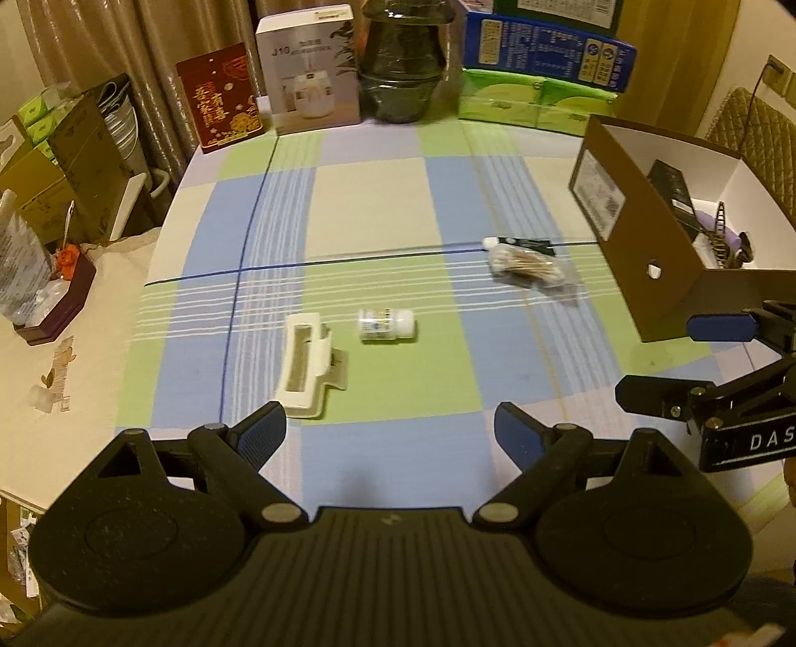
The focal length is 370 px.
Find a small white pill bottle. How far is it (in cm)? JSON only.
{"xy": [386, 325], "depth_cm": 30.9}
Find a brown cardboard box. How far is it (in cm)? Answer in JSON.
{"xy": [641, 249], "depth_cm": 30.5}
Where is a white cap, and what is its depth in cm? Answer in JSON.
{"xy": [490, 244], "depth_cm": 37.8}
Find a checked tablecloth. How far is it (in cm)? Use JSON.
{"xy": [378, 209], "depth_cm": 42.0}
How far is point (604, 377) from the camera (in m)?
0.30
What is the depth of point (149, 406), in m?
0.29
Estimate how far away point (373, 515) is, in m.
0.06
